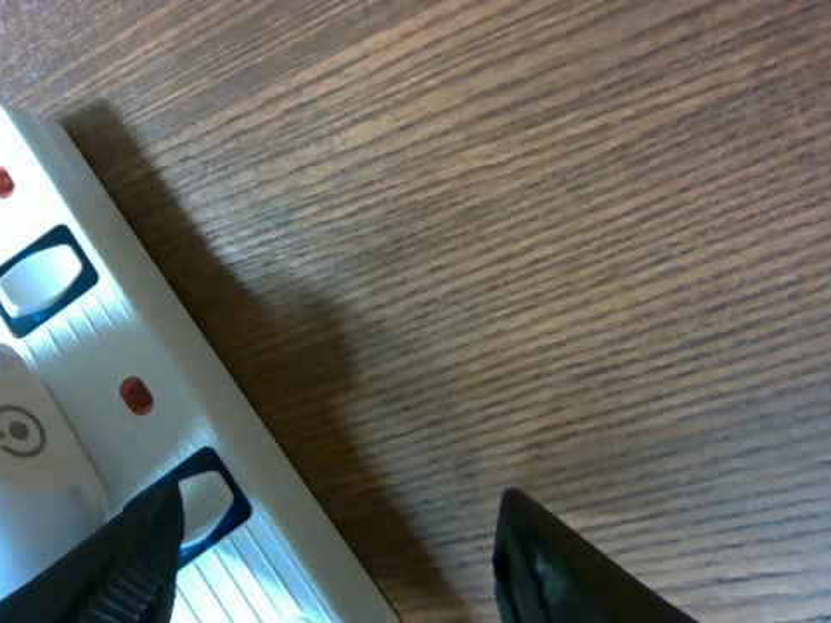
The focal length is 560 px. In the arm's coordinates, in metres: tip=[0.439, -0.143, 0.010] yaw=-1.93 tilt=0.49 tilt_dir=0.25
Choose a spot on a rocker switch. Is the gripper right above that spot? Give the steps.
Rocker switch: at (212, 499)
Spot straight below the gripper: (367, 478)
Error right in the picture: about -0.025 m
Error up in the picture: about -0.001 m
Picture right, in the arm's axes = (cos(yaw), sin(yaw)) = (cos(-1.93), sin(-1.93)) = (-0.352, -0.936)
Picture up, in the arm's axes = (-sin(yaw), cos(yaw)) = (0.936, -0.352)
Move = error right * picture right + error up * picture up = -0.025 * (-0.352, -0.936) + (-0.001) * (0.936, -0.352) = (0.008, 0.024) m
Target = tip + move = (0.439, -0.143) + (0.008, 0.024) = (0.447, -0.119) m
Length of the move = sqrt(0.008^2 + 0.024^2) = 0.025 m
Lined up (within 0.02 m)? 0.025 >= 0.02, so no
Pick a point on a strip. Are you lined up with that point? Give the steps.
Strip: at (51, 191)
Spot straight below the gripper: (367, 478)
Error right in the picture: about -0.062 m
Error up in the picture: about 0.059 m
Picture right, in the arm's axes = (cos(yaw), sin(yaw)) = (cos(-1.93), sin(-1.93)) = (-0.352, -0.936)
Picture up, in the arm's axes = (-sin(yaw), cos(yaw)) = (0.936, -0.352)
Move = error right * picture right + error up * picture up = -0.062 * (-0.352, -0.936) + 0.059 * (0.936, -0.352) = (0.077, 0.037) m
Target = tip + move = (0.439, -0.143) + (0.077, 0.037) = (0.516, -0.106) m
Length of the move = sqrt(0.077^2 + 0.037^2) = 0.085 m
Lined up (within 0.02 m)? 0.085 >= 0.02, so no
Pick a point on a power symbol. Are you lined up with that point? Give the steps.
Power symbol: at (18, 431)
Spot straight below the gripper: (367, 478)
Error right in the picture: about -0.052 m
Error up in the picture: about 0.015 m
Picture right, in the arm's axes = (cos(yaw), sin(yaw)) = (cos(-1.93), sin(-1.93)) = (-0.352, -0.936)
Picture up, in the arm's axes = (-sin(yaw), cos(yaw)) = (0.936, -0.352)
Move = error right * picture right + error up * picture up = -0.052 * (-0.352, -0.936) + 0.015 * (0.936, -0.352) = (0.032, 0.043) m
Target = tip + move = (0.439, -0.143) + (0.032, 0.043) = (0.471, -0.100) m
Length of the move = sqrt(0.032^2 + 0.043^2) = 0.054 m
Lined up (within 0.02 m)? 0.054 >= 0.02, so no
